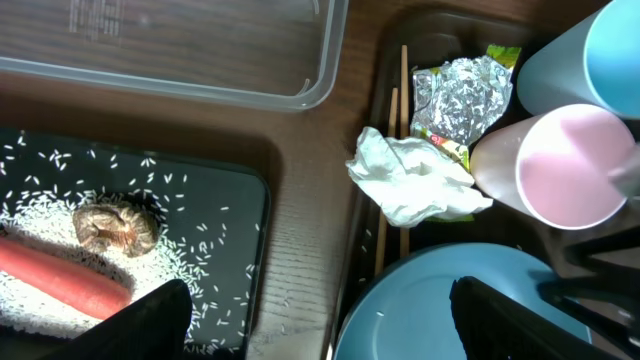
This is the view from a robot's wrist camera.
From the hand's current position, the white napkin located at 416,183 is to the right.
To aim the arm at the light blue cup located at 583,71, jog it 15.6 cm right and 4.6 cm up.
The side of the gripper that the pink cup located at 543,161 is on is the right.
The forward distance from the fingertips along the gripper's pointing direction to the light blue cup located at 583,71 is 13.0 cm.
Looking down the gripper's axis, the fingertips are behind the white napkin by 14.8 cm.
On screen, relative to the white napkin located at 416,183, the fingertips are lower.
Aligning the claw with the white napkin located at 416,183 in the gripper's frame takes 7.1 cm right and 3.8 cm down.
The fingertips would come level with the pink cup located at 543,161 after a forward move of 14.1 cm.
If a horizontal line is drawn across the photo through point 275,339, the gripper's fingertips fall above it.
